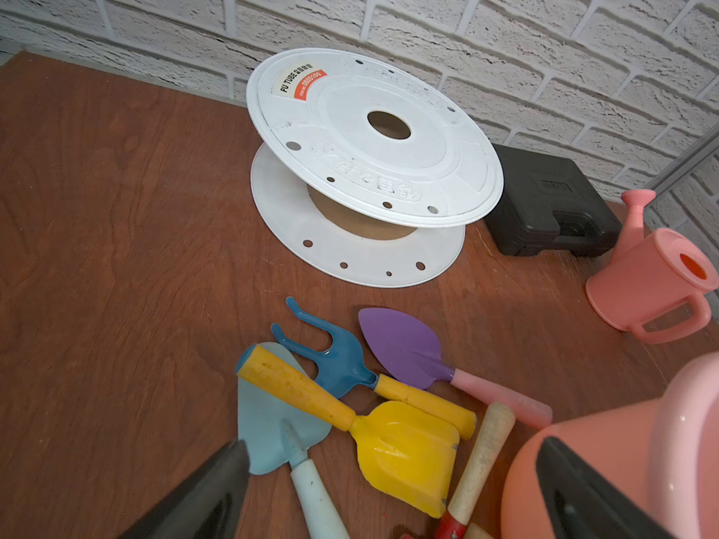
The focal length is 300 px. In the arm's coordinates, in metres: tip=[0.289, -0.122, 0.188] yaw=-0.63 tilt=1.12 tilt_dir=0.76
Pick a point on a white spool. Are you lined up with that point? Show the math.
White spool: at (363, 133)
Where the gripper would land if it went straight down: (316, 482)
Error right in the image: about -0.005 m (measured parallel to the ground, though from here the point appears right of the landing spot)
Error up in the image: about 0.292 m
Image right, in the arm's axes = (cos(yaw), sin(yaw)) = (cos(-0.63), sin(-0.63)) = (0.808, -0.589)
Image up, in the arm's axes = (-sin(yaw), cos(yaw)) = (0.589, 0.808)
Move = error right * image right + error up * image up = -0.005 * (0.808, -0.589) + 0.292 * (0.589, 0.808) = (0.168, 0.239) m
Goal = tip + move = (0.289, -0.122) + (0.168, 0.239) = (0.457, 0.117) m
Length of the move = sqrt(0.168^2 + 0.239^2) = 0.292 m
Lined up (within 0.02 m)? 0.292 >= 0.02, so no
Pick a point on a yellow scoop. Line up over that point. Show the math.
Yellow scoop: at (405, 442)
Where the gripper would land if it went straight down: (316, 482)
Error right in the image: about 0.072 m
Error up in the image: about 0.029 m
Image right, in the arm's axes = (cos(yaw), sin(yaw)) = (cos(-0.63), sin(-0.63)) = (0.808, -0.589)
Image up, in the arm's axes = (-sin(yaw), cos(yaw)) = (0.589, 0.808)
Move = error right * image right + error up * image up = 0.072 * (0.808, -0.589) + 0.029 * (0.589, 0.808) = (0.075, -0.019) m
Goal = tip + move = (0.289, -0.122) + (0.075, -0.019) = (0.364, -0.141) m
Length of the move = sqrt(0.075^2 + (-0.019)^2) = 0.077 m
Lined up before moving (within 0.02 m)? 0.077 >= 0.02, so no
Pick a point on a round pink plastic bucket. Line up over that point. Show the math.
Round pink plastic bucket: at (675, 442)
Where the gripper would land if it went straight down: (316, 482)
Error right in the image: about 0.137 m
Error up in the image: about 0.008 m
Image right, in the arm's axes = (cos(yaw), sin(yaw)) = (cos(-0.63), sin(-0.63)) = (0.808, -0.589)
Image up, in the arm's axes = (-sin(yaw), cos(yaw)) = (0.589, 0.808)
Move = error right * image right + error up * image up = 0.137 * (0.808, -0.589) + 0.008 * (0.589, 0.808) = (0.115, -0.074) m
Goal = tip + move = (0.289, -0.122) + (0.115, -0.074) = (0.404, -0.196) m
Length of the move = sqrt(0.115^2 + (-0.074)^2) = 0.137 m
Lined up before moving (within 0.02 m)? 0.137 >= 0.02, so no
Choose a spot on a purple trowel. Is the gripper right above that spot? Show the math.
Purple trowel: at (402, 341)
Where the gripper would land if it went straight down: (316, 482)
Error right in the image: about 0.073 m
Error up in the image: about 0.119 m
Image right, in the arm's axes = (cos(yaw), sin(yaw)) = (cos(-0.63), sin(-0.63)) = (0.808, -0.589)
Image up, in the arm's axes = (-sin(yaw), cos(yaw)) = (0.589, 0.808)
Move = error right * image right + error up * image up = 0.073 * (0.808, -0.589) + 0.119 * (0.589, 0.808) = (0.129, 0.053) m
Goal = tip + move = (0.289, -0.122) + (0.129, 0.053) = (0.418, -0.069) m
Length of the move = sqrt(0.129^2 + 0.053^2) = 0.139 m
Lined up (within 0.02 m)? 0.139 >= 0.02, so no
